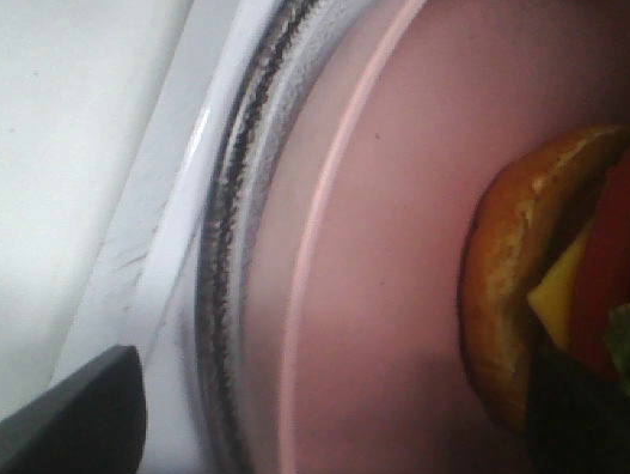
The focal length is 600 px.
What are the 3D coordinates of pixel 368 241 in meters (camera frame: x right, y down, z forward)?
(0.015, 0.001, 0.164)

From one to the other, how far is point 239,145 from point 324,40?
32 mm

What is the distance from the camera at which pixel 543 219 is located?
0.571 feet

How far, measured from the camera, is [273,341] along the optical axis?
116 millimetres

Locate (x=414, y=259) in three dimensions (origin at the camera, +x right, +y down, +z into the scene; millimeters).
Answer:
(30, 7, 177)

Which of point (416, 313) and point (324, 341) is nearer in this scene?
point (324, 341)

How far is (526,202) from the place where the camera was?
175mm

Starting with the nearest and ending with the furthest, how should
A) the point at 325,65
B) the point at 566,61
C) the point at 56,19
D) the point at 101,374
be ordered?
1. the point at 101,374
2. the point at 325,65
3. the point at 56,19
4. the point at 566,61

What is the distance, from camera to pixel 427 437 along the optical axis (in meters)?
0.183

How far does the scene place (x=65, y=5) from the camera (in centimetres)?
16.2

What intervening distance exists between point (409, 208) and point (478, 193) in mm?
32

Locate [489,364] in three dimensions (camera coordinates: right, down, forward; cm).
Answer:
(5.4, 3.9, 18.3)

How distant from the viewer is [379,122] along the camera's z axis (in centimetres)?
16.0

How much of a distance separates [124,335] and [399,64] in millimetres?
97

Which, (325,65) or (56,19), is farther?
(56,19)

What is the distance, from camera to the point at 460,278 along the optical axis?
0.191 m

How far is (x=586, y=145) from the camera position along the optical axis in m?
0.180

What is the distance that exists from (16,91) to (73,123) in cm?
1.6

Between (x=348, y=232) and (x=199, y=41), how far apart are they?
6.1cm

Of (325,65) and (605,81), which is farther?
(605,81)

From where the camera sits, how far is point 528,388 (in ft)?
0.400

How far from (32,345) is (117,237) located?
0.145ft

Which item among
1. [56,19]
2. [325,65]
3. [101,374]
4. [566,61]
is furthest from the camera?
[566,61]
